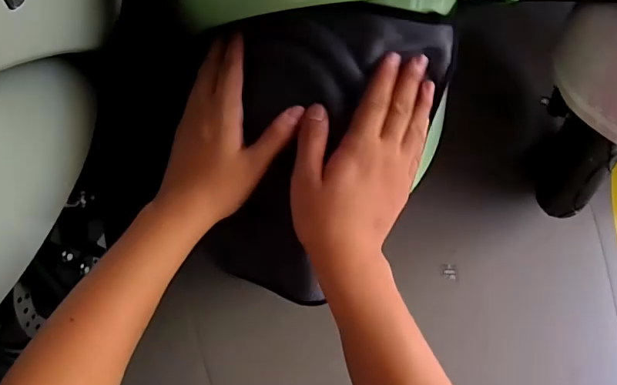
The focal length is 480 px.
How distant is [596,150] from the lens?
0.59m

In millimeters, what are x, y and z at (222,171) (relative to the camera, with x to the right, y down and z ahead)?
(-68, -17, 371)

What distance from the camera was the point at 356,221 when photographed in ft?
1.16

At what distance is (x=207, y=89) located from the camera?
1.319 ft

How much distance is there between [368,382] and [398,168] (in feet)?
0.56

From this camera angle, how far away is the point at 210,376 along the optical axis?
0.72 meters

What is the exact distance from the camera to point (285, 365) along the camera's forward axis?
2.408ft

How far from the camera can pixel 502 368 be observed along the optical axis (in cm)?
80.0

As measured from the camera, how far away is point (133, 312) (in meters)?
0.32

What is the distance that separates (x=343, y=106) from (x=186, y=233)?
15.7 centimetres

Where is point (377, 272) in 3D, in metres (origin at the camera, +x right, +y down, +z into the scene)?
(0.054, 0.062, 0.364)

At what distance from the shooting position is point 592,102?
0.52 m

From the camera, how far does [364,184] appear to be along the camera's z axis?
0.36 meters

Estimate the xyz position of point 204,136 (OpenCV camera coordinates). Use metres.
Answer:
(-0.084, -0.047, 0.380)

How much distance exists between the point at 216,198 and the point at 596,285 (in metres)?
0.82
